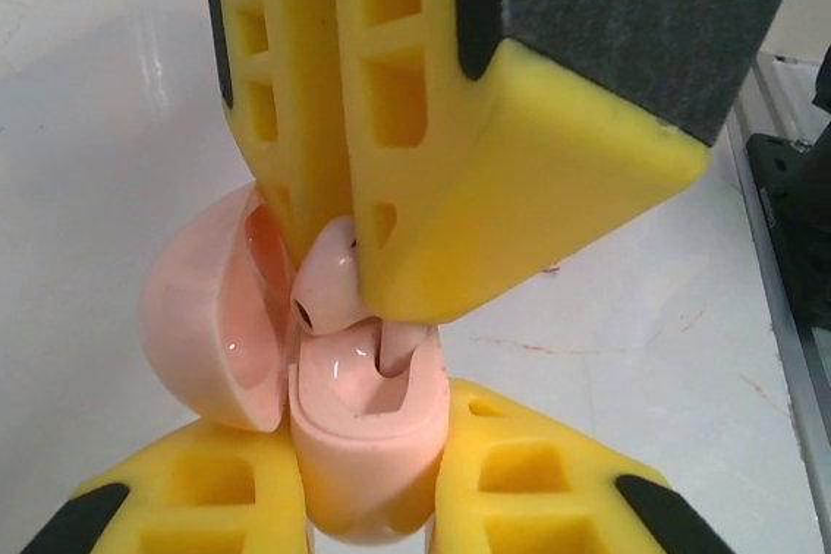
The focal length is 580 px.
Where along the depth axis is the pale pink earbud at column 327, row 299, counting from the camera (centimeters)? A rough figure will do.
7
